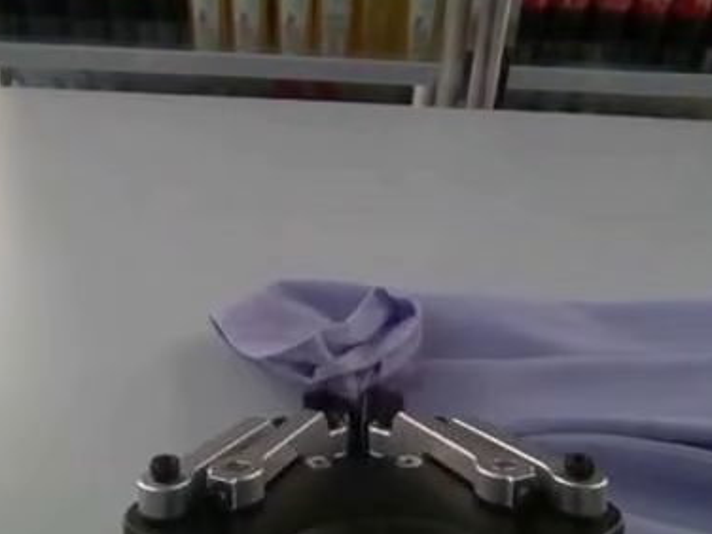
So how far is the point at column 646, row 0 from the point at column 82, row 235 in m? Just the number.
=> 1.069
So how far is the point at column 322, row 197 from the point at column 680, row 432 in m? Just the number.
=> 0.235
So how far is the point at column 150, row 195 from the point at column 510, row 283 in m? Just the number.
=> 0.222
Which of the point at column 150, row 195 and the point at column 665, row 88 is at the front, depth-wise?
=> point at column 150, row 195
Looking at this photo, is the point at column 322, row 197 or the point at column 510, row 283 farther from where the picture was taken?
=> point at column 322, row 197
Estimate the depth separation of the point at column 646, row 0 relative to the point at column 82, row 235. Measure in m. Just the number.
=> 0.738
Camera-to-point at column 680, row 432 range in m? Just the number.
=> 0.264
